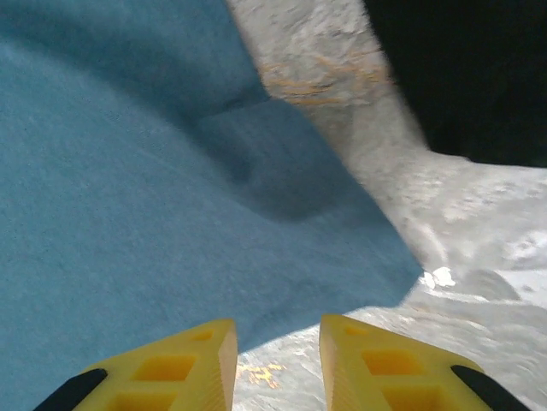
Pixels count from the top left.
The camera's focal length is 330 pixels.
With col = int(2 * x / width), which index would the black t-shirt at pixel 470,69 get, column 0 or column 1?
column 1

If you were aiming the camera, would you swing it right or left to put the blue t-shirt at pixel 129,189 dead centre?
left

